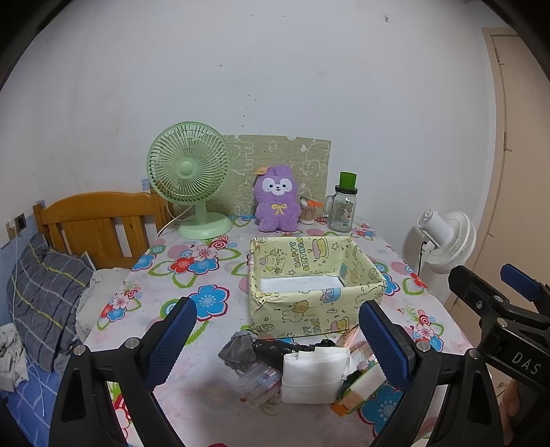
Input: Who's farther from the camera here, the yellow cartoon-print box at (316, 303) or the white folded cloth at (315, 377)?
Output: The yellow cartoon-print box.
Input: Is it the case that the spot at pixel (276, 64) lies farther from the camera than the grey sock at (239, 349)? (Y/N)
Output: Y.
Input: Judging from the image, how far is the white folded cloth at (315, 377) from the purple plush at (277, 199)? Round it.
Output: Approx. 0.51 m.
Input: How far off is the purple plush at (277, 199) from whoever took this picture? Round it.
Output: Approx. 0.61 m.
Input: What's the camera depth reading for the green desk fan at (191, 179)? Round it.
Output: Approx. 0.46 m.
